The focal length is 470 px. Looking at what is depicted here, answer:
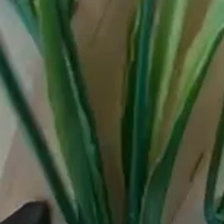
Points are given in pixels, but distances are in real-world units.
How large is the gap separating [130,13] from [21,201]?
42 mm

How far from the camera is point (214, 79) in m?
0.091

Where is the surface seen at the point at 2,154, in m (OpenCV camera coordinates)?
(-0.021, 0.008, 0.088)

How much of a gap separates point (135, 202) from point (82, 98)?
2.4cm

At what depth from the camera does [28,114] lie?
8.8cm

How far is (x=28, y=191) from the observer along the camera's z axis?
0.091m

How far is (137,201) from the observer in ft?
0.313

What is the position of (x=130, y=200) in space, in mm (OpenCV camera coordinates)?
(4, 18, 96)

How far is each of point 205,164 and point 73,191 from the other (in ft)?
0.088

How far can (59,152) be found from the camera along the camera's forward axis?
0.300 feet

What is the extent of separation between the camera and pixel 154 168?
3.69 inches

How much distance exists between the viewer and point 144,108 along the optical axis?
0.299 feet

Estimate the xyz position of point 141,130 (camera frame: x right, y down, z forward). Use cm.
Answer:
(0.6, 0.4, 9.2)

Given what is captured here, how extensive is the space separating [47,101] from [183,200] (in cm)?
3.4

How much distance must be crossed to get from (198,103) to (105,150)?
0.021 meters

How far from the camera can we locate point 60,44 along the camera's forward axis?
0.085 meters

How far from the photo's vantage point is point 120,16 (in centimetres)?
8.8
